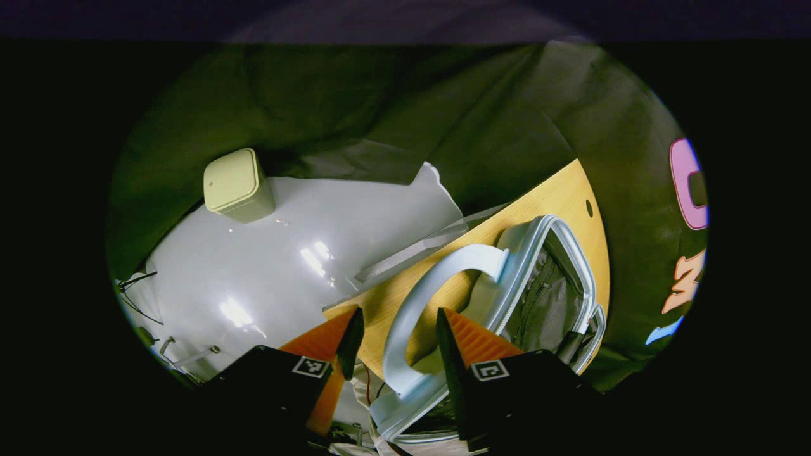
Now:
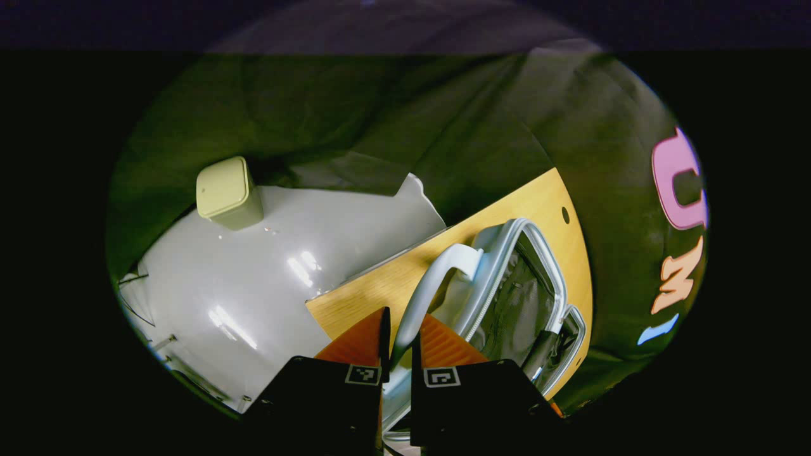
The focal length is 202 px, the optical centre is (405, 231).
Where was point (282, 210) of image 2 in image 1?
[294, 201]
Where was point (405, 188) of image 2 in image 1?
[420, 177]
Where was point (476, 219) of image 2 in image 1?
[503, 215]
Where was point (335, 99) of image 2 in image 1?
[346, 85]
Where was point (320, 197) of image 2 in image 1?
[334, 187]
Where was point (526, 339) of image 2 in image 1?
[553, 340]
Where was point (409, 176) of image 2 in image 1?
[425, 165]
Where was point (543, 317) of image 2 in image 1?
[571, 317]
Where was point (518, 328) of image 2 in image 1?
[545, 329]
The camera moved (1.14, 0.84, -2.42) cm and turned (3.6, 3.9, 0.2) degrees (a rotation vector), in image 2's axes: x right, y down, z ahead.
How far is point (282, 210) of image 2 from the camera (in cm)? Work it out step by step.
Same point in image 1: (294, 201)
Lens distortion: too large to triangulate
Depth by eye ≈ 78.0 cm
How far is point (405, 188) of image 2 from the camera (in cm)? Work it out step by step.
Same point in image 1: (420, 177)
Lens distortion: too large to triangulate
Depth by eye ≈ 108.3 cm
